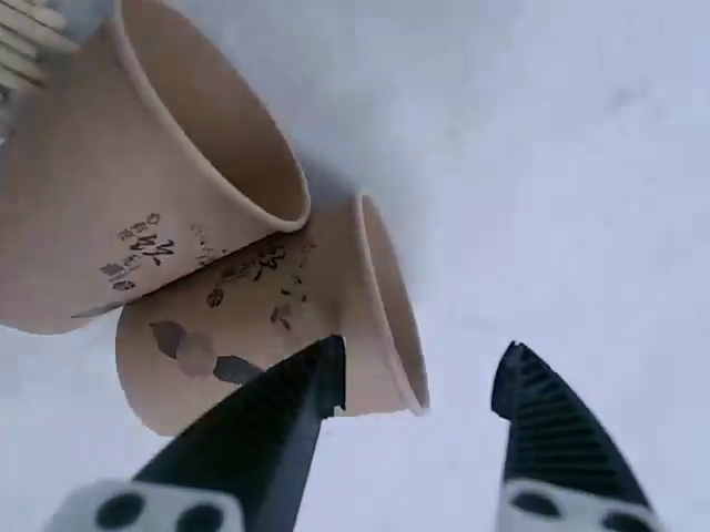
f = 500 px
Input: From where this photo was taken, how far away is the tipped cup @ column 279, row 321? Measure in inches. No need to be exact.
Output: Somewhere near 6in.
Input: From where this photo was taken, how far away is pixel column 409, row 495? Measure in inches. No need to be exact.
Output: Somewhere near 10in.
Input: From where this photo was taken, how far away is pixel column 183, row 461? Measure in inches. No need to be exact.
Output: Somewhere near 3in.
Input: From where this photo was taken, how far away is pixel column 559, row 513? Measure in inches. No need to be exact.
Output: Somewhere near 3in.
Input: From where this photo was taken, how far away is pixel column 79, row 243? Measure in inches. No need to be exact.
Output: Somewhere near 5in.
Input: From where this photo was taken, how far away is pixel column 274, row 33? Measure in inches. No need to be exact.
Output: Somewhere near 7in.
